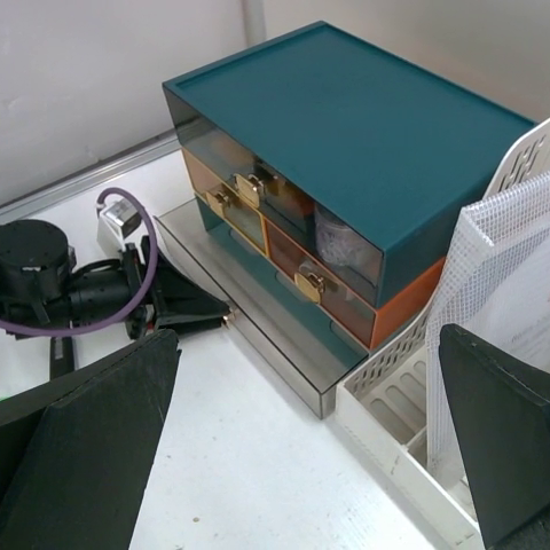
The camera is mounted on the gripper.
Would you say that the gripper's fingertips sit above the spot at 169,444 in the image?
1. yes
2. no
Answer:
1. yes
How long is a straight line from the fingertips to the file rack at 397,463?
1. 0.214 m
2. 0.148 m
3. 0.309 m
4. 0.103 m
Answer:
3. 0.309 m
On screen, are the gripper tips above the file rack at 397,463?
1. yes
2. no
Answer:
1. yes
